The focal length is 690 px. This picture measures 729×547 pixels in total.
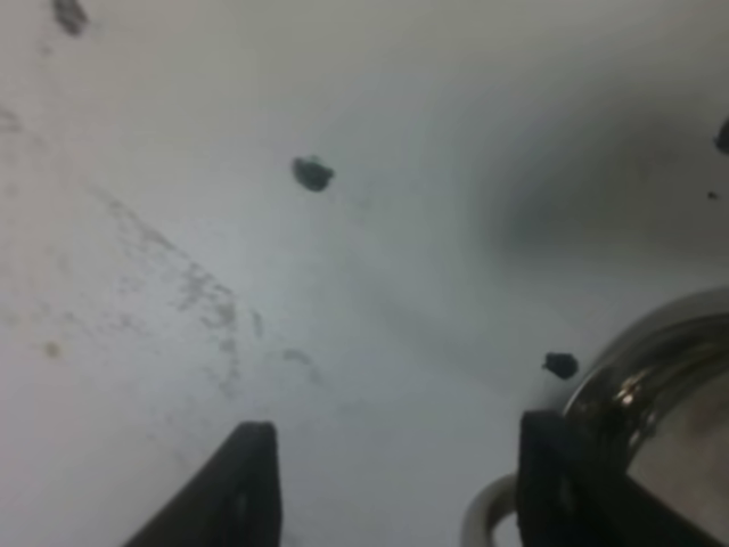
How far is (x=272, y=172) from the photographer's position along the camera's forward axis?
0.197 m

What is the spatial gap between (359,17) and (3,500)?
20.2 cm

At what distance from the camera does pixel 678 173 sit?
17.8 centimetres

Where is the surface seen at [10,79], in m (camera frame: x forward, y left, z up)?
(0.205, 0.104, 0.058)

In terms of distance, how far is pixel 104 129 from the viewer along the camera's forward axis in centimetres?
20.4

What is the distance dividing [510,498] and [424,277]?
72mm

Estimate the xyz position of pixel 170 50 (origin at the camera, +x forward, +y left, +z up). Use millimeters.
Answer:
(194, 55, 63)

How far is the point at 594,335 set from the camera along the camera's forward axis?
0.629ft

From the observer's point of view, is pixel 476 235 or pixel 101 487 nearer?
pixel 476 235

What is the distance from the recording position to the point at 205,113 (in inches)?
7.75

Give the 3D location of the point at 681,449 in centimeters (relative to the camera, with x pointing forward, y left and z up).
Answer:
(19.5, -8.7, -4.8)

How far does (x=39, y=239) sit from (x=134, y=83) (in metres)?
0.059

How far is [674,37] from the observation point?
171 millimetres

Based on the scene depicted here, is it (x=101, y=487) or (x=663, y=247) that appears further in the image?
(x=101, y=487)

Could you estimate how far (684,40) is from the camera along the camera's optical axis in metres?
0.170

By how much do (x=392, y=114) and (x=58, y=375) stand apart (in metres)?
0.137

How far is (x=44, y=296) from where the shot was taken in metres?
0.221

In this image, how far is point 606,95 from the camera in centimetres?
17.6

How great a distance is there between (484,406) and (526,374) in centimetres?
1.6

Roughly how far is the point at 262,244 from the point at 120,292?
0.163 ft
